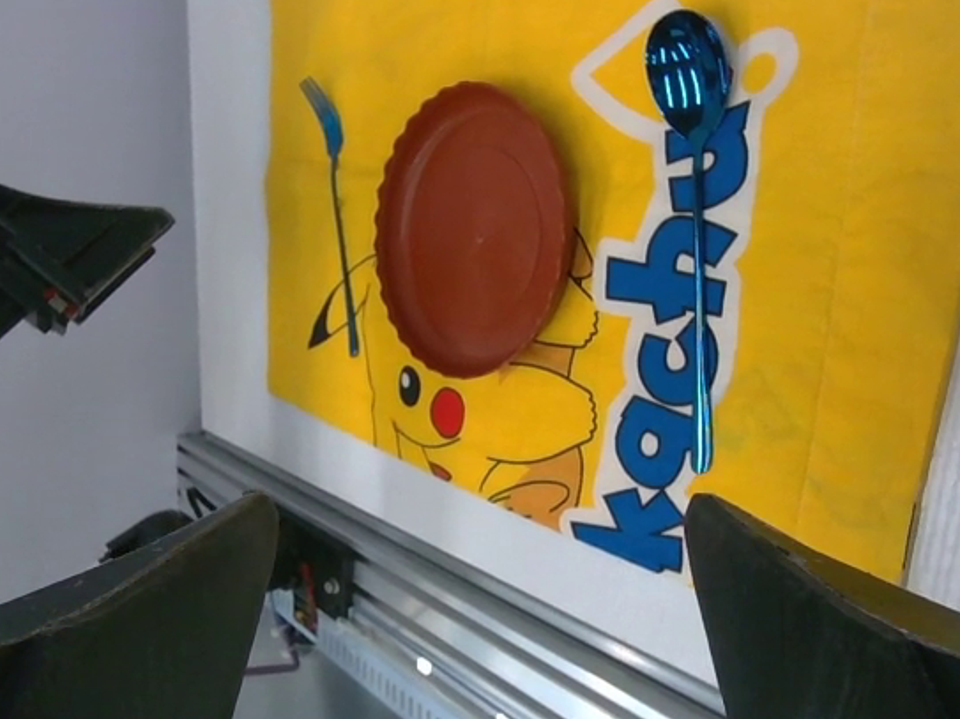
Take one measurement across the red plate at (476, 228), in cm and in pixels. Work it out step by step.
Actual size ≈ 17.3 cm
Opposite edges: (475, 82), (475, 377)
Size in pixels = 377 - 82 = 295 px
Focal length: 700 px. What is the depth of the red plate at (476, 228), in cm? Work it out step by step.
Depth = focal length × actual size / size in pixels = 700 × 17.3 / 295 = 41.1 cm
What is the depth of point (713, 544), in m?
0.134
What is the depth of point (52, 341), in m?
0.750
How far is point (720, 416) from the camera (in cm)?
32.7
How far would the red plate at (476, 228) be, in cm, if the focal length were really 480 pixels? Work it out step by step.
Depth = focal length × actual size / size in pixels = 480 × 17.3 / 295 = 28.1 cm
